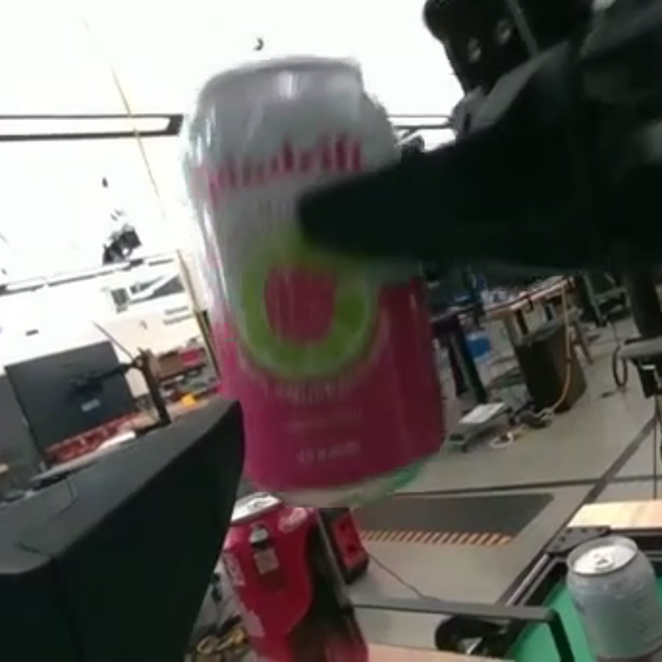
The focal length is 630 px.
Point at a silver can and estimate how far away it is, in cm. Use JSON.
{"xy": [614, 593], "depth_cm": 45.1}
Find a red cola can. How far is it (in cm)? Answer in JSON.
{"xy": [298, 612], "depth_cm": 36.4}
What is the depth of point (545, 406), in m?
4.405
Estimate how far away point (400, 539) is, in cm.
317.6
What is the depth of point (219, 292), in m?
0.175
